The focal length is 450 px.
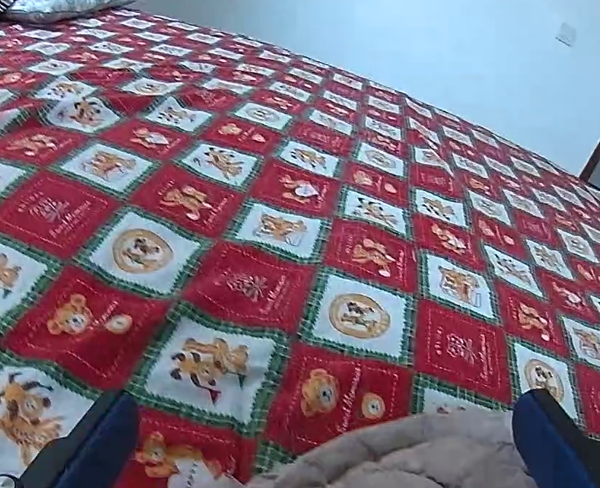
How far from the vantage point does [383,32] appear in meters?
1.855

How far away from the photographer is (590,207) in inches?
36.06

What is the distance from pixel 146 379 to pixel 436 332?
9.66 inches

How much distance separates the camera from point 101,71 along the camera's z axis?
65.3 cm

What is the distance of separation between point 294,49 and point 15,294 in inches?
75.70

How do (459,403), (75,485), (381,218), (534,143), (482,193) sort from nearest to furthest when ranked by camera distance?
(75,485), (459,403), (381,218), (482,193), (534,143)

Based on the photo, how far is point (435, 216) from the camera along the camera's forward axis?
1.927 feet

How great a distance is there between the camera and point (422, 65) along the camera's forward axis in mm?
1906

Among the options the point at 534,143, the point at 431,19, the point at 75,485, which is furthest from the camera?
the point at 534,143

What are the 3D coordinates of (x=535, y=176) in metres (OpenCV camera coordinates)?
(0.559, -0.165, 0.961)

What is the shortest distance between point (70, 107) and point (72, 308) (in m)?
0.327

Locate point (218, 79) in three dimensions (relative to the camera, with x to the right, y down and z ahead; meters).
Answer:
(-0.151, -0.299, 0.775)

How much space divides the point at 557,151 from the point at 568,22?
26.52 inches

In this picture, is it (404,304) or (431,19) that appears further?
(431,19)

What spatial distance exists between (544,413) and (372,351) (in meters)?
0.265

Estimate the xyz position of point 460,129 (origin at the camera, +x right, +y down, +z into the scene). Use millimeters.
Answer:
(407, -296, 1074)

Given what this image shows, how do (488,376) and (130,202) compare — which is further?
(130,202)

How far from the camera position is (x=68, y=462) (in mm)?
72

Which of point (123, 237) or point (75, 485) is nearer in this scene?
point (75, 485)

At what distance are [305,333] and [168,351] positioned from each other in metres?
0.107

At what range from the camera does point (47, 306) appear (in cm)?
28.7

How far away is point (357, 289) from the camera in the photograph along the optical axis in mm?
397

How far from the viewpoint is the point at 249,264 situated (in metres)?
0.392
